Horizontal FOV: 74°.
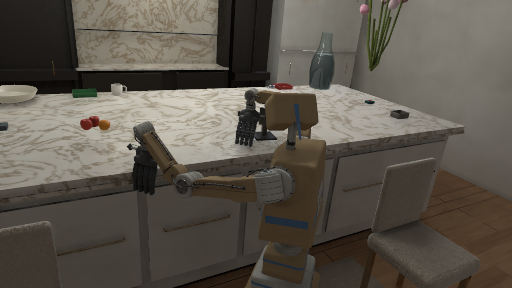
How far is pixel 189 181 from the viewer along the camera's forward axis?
4.320 ft

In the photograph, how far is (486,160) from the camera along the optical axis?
3.83 metres

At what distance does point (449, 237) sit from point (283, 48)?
2968 millimetres

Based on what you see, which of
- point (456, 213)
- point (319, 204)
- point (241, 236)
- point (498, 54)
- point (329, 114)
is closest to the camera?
point (319, 204)

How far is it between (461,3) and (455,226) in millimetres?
2533

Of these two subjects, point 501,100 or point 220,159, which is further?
point 501,100

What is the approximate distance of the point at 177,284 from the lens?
212.5 cm

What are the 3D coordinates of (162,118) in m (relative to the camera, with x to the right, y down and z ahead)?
(-0.668, -0.182, 2.436)

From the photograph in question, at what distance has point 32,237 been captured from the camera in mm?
1146

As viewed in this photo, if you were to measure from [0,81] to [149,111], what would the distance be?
1958 mm

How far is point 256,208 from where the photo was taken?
2.18 m

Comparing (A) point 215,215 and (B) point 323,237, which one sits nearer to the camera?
(A) point 215,215

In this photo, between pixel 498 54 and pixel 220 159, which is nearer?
pixel 220 159

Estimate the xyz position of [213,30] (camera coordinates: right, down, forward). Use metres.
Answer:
(-0.553, -1.477, 4.441)

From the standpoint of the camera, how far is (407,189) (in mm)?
1967

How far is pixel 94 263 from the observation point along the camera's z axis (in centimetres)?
178.6

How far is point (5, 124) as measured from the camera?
2011 mm

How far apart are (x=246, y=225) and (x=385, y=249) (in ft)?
2.74

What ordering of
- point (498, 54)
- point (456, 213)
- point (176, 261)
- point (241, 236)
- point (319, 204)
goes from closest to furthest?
point (319, 204)
point (176, 261)
point (241, 236)
point (456, 213)
point (498, 54)

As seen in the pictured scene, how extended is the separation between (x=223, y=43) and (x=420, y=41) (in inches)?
99.57

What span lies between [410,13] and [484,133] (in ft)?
5.91

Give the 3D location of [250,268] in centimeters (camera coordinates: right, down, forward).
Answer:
(-3.9, 87.4, 239.6)

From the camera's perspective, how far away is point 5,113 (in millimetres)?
2275
